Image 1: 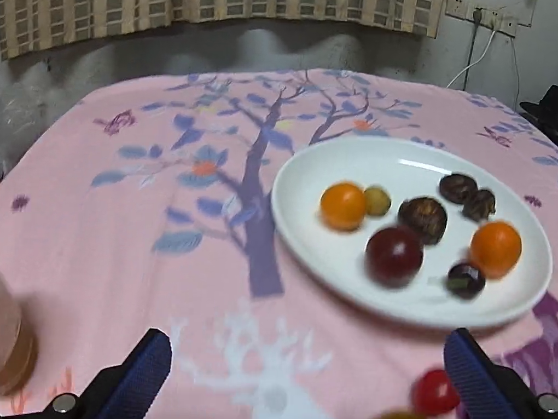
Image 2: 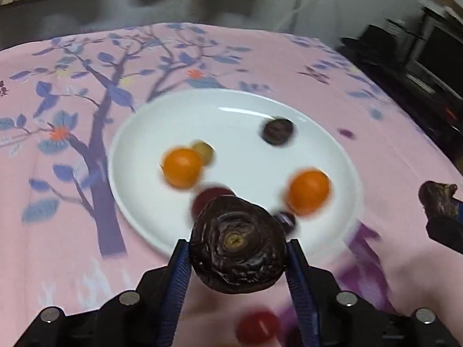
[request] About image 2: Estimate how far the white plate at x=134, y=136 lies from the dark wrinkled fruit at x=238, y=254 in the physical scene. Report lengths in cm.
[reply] Close to 20.8 cm.
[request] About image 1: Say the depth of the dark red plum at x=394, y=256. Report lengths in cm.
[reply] I'd estimate 22.1 cm.
